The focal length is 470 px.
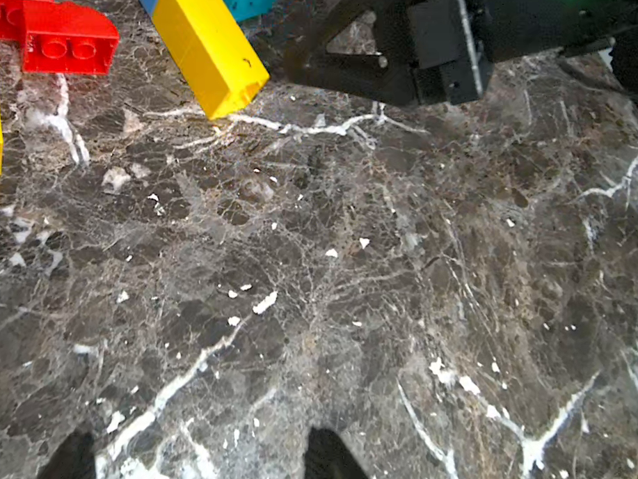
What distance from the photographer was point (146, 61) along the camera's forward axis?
0.863 ft

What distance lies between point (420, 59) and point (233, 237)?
0.125 metres

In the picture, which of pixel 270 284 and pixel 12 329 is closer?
pixel 12 329

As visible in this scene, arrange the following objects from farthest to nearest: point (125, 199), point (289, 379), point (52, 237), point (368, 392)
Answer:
point (368, 392)
point (289, 379)
point (125, 199)
point (52, 237)

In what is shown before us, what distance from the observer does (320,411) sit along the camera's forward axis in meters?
0.262

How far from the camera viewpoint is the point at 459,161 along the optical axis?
1.340 feet

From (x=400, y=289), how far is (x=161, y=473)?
17.9cm

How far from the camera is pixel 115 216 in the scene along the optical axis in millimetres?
224

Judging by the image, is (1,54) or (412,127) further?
(412,127)

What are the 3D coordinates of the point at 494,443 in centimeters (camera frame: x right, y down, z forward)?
(9.6, 11.0, 32.7)

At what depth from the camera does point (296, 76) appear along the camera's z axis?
0.280 metres

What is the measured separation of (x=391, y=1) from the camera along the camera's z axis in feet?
0.749

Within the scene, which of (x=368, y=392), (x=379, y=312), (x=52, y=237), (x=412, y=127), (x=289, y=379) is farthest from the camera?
(x=412, y=127)

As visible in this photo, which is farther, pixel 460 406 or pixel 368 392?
pixel 460 406

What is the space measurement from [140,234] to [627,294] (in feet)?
1.354

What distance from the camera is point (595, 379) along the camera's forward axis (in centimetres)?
40.5

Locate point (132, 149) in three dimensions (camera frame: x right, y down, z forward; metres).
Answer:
(-0.102, -0.046, 0.240)

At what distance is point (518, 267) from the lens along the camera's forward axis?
40.2cm

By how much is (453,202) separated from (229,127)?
183 mm

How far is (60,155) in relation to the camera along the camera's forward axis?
21.5cm

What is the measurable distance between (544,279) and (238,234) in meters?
0.257

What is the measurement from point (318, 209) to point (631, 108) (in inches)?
19.11

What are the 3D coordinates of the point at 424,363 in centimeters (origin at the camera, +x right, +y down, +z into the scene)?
(5.8, 6.7, 31.5)
